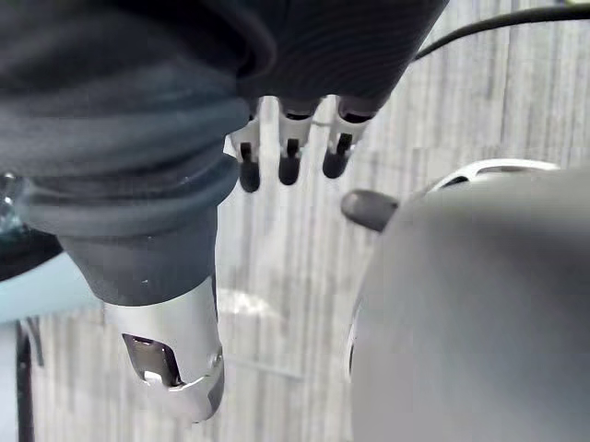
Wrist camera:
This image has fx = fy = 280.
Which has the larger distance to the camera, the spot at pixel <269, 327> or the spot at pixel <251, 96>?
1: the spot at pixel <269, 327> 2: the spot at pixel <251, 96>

1

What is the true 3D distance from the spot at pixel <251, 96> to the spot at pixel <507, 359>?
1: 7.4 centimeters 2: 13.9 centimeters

2

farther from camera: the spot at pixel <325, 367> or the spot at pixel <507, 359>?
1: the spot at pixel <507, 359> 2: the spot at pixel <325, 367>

2

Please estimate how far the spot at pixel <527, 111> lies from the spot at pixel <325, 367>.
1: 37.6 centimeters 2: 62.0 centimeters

2

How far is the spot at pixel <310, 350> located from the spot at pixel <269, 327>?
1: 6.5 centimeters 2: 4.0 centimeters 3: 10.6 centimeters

3

